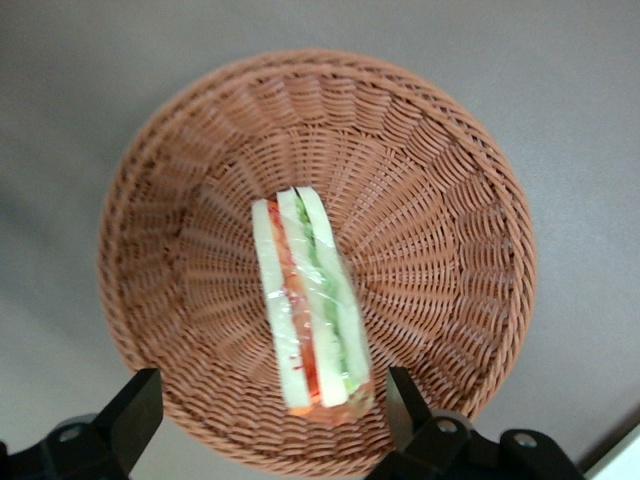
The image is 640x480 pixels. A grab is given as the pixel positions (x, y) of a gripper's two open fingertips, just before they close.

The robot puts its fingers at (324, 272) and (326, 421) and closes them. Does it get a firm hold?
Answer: No

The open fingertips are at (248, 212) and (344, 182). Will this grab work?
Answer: No

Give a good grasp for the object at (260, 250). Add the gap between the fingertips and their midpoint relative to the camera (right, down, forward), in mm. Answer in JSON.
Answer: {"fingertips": [[261, 345], [385, 347]], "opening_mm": 69, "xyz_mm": [0, 56, 215]}

